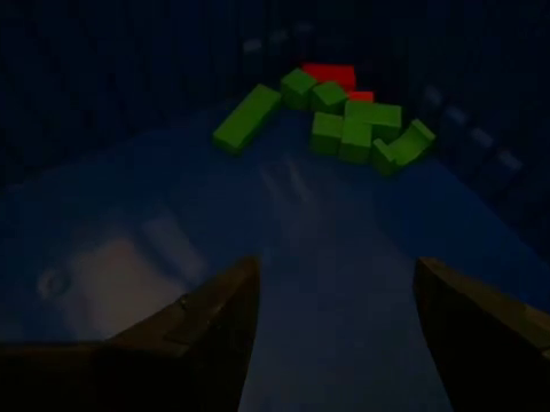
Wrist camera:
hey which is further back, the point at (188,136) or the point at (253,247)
The point at (188,136) is the more distant one.

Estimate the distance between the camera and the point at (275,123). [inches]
Somewhere near 16.2 inches.

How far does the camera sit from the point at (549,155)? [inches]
The depth is 11.1 inches.

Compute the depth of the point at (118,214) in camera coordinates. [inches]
Looks like 13.6 inches.

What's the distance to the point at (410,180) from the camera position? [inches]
Depth: 14.8 inches.

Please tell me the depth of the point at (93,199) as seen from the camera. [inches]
Roughly 13.9 inches from the viewpoint.

